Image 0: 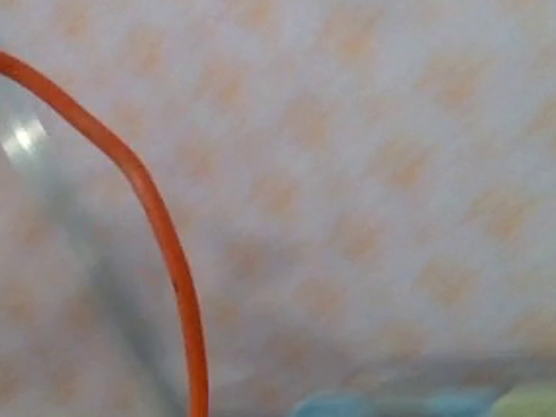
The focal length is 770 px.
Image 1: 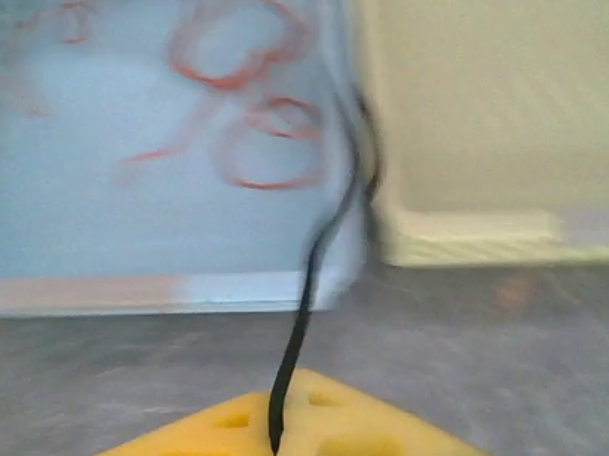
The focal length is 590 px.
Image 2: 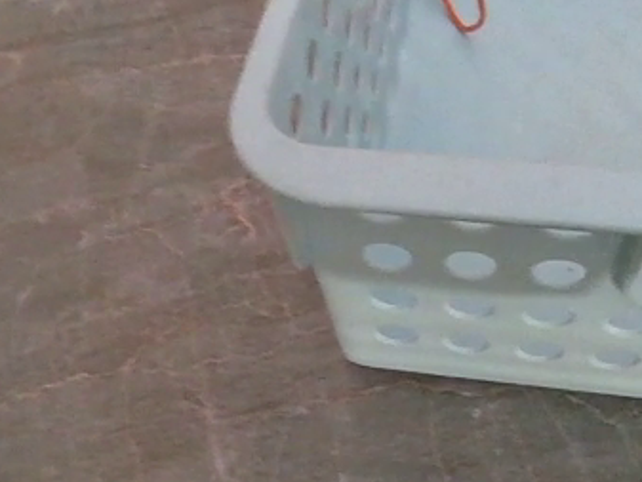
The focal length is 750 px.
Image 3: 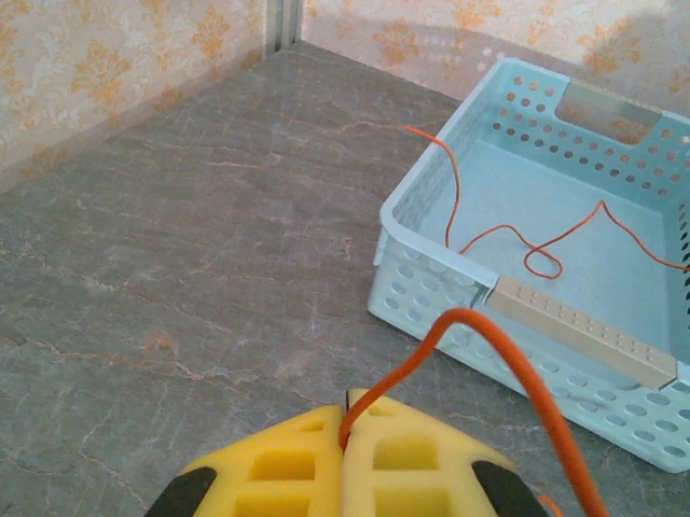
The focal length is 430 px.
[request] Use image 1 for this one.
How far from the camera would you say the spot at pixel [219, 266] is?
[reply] approx. 30.3 centimeters
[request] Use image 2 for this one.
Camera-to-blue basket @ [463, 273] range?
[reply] approx. 12.7 centimeters
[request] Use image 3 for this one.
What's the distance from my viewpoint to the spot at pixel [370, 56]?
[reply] approx. 52.5 centimeters
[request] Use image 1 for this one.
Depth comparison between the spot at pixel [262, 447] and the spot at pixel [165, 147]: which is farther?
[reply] the spot at pixel [165, 147]
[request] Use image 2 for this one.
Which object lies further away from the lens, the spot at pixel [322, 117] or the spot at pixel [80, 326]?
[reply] the spot at pixel [80, 326]
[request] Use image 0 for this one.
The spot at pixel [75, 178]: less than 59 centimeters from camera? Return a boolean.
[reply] false
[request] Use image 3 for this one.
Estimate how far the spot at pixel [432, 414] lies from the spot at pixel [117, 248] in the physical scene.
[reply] approx. 22.4 centimeters
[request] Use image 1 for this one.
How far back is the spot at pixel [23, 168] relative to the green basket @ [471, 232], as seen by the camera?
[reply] approx. 10.8 centimeters
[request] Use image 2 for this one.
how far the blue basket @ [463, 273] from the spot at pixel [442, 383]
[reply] approx. 5.6 centimeters
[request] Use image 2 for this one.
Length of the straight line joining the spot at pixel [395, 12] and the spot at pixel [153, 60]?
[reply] approx. 8.7 centimeters
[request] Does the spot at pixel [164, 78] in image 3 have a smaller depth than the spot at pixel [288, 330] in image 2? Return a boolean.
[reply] false
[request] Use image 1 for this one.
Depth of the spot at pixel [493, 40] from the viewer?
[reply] approx. 34.6 centimeters
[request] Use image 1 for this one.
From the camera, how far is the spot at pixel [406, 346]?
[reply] approx. 28.9 centimeters
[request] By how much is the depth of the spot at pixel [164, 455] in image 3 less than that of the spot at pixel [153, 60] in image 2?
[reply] 5.9 centimeters
